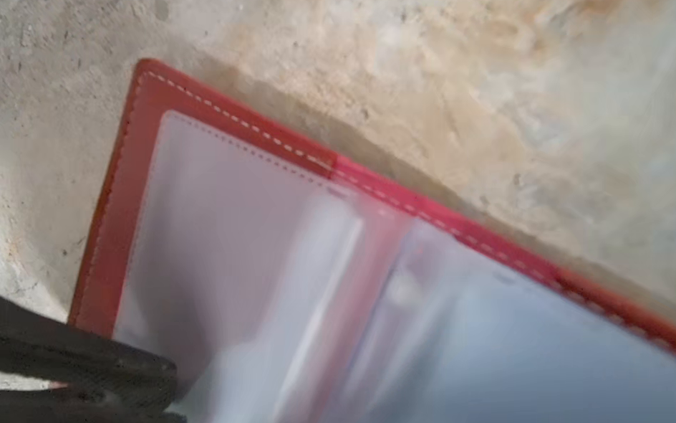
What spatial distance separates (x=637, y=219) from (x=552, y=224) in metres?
0.012

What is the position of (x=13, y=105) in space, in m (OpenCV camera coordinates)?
(-0.114, -0.034, 0.158)

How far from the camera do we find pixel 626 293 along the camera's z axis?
8.2 cm

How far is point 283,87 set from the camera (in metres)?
0.110

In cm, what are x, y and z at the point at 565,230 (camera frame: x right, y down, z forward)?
(3.7, 0.3, 8.6)

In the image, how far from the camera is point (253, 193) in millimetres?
111

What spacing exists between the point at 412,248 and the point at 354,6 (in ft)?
0.159

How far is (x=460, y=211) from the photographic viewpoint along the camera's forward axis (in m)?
0.093

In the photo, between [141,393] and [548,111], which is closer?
[548,111]

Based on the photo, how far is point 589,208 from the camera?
8.4 cm

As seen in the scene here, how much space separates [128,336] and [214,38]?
8.0cm

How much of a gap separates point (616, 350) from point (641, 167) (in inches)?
1.07

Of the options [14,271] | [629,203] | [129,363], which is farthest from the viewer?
[14,271]

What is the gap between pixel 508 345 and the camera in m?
0.087

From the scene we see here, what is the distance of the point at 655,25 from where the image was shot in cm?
8.1

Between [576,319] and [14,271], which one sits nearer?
[576,319]

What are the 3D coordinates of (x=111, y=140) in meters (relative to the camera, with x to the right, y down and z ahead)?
(-0.067, -0.019, 0.136)

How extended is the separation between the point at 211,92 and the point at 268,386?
0.223ft

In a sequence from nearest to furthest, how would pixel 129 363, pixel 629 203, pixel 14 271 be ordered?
pixel 629 203 < pixel 129 363 < pixel 14 271

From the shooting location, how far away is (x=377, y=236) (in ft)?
0.322

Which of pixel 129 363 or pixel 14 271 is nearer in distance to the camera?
pixel 129 363

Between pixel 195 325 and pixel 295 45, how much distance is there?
0.222ft

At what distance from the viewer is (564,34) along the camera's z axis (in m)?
0.086
